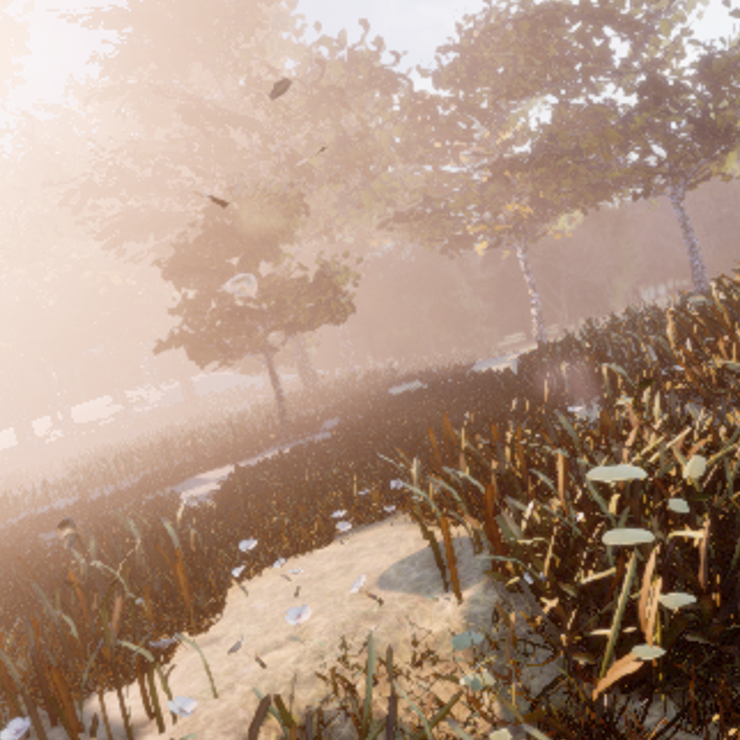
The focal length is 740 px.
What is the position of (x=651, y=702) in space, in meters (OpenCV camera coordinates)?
(2.14, 2.47, 5.84)

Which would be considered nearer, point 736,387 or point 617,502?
point 617,502

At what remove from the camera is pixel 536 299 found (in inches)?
1807

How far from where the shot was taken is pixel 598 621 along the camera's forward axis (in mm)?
6587

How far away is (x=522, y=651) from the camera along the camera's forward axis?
657 cm

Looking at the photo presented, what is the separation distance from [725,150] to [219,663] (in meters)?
29.9

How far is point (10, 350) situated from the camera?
237 ft

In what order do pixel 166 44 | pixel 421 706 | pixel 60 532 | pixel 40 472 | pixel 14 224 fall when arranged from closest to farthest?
pixel 421 706
pixel 60 532
pixel 166 44
pixel 14 224
pixel 40 472

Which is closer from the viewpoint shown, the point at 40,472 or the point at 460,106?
the point at 460,106

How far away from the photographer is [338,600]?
836 centimetres

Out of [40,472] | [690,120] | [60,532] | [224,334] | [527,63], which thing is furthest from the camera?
[40,472]

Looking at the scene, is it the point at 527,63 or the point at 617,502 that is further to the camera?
the point at 527,63

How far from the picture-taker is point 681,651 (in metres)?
6.14

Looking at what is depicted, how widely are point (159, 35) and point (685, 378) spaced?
36.2m

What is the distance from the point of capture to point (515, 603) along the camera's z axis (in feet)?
23.4

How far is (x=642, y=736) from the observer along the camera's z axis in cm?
542

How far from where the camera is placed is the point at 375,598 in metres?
7.86

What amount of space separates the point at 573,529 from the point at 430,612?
162 cm

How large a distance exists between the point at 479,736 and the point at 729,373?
759cm

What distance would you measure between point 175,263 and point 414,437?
512 inches

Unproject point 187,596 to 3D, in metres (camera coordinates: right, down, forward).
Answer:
(-2.04, 2.48, 8.69)

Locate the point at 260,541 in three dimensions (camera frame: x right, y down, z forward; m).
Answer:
(-1.53, 2.34, 10.81)

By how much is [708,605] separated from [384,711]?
2831 mm
